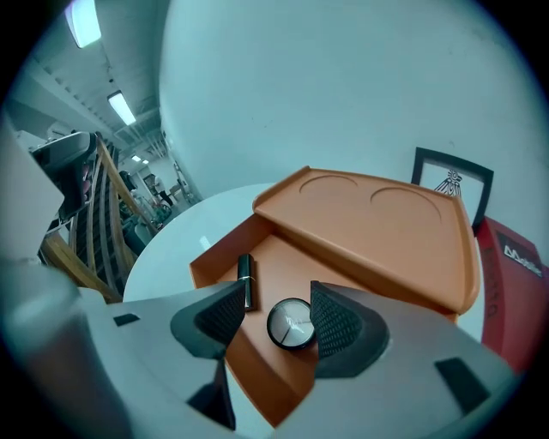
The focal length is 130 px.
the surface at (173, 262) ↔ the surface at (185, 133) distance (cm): 136.8
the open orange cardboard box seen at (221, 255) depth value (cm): 17.3
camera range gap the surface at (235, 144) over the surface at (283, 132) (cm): 20.6
